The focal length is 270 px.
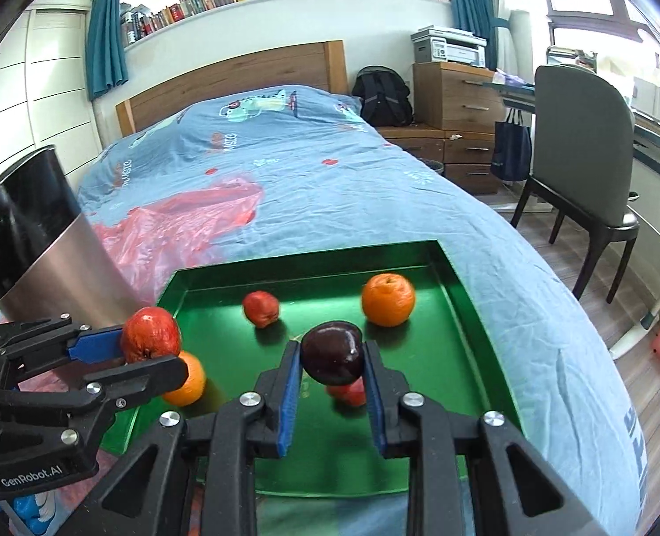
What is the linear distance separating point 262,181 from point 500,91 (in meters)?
1.240

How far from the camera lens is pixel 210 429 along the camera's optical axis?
0.065 metres

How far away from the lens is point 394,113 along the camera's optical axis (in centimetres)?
135.7

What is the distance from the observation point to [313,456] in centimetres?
14.6

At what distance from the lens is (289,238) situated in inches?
13.85

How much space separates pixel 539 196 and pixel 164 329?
1.068 meters

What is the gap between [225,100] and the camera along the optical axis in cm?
108.6

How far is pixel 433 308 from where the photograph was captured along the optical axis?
231 mm

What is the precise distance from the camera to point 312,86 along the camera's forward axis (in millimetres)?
1377

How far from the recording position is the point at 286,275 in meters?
0.286

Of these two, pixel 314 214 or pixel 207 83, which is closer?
pixel 314 214

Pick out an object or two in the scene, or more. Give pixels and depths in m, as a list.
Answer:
- dark plum [333, 352]: 0.104 m

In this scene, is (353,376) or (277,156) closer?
(353,376)

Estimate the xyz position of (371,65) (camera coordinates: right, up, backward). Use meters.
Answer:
(0.262, 1.292, -1.352)

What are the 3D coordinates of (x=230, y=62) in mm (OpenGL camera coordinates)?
(-602, 1258, -1209)

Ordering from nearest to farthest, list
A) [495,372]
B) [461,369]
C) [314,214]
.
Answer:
[495,372] < [461,369] < [314,214]

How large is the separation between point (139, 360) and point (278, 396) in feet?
0.253

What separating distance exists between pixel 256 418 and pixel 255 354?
0.156m
